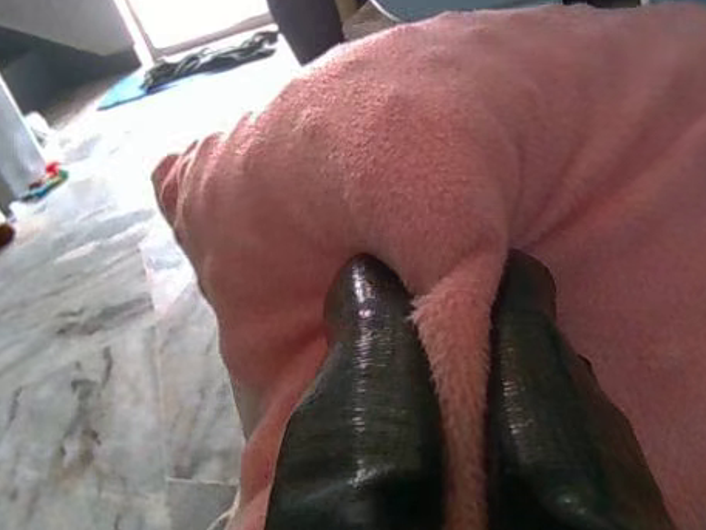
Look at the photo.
So how far away from us is pixel (521, 261) in this picture?
Answer:
8 cm
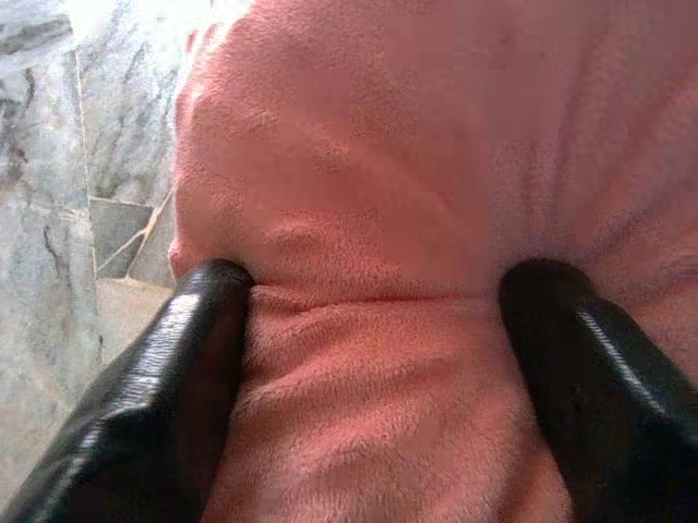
So how far away from us is pixel (513, 19) in this picture?
Answer:
8 cm
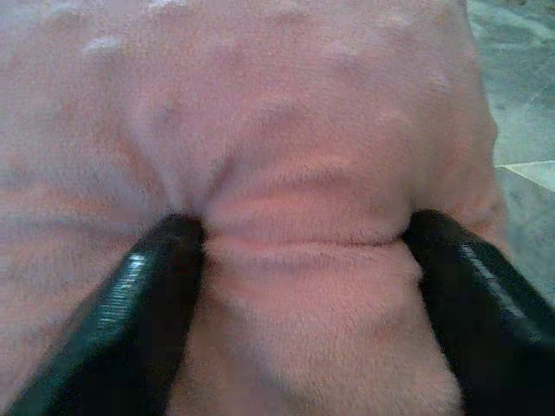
So how far away from us is pixel (426, 114) in this picture?
Answer:
9 cm
